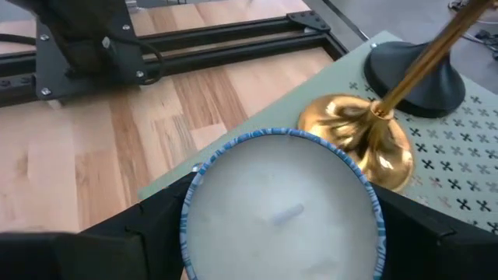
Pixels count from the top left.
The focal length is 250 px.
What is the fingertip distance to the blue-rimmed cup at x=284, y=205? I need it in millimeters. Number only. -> 29
